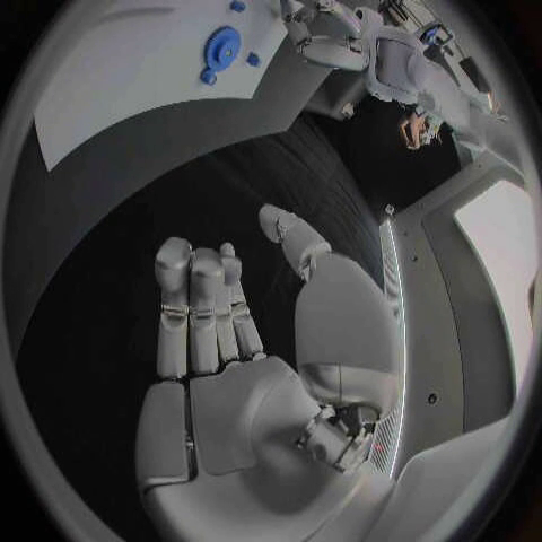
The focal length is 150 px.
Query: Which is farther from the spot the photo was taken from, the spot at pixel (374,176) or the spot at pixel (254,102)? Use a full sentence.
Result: Seen from the camera, of the spot at pixel (374,176) and the spot at pixel (254,102) the further one is the spot at pixel (374,176).
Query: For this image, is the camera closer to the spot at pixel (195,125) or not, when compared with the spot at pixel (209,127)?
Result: Yes
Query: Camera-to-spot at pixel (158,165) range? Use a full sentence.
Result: In this image, the depth of the spot at pixel (158,165) is roughly 0.225 m.
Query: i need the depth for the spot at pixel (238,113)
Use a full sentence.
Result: The image puts the spot at pixel (238,113) at a depth of 0.303 m.
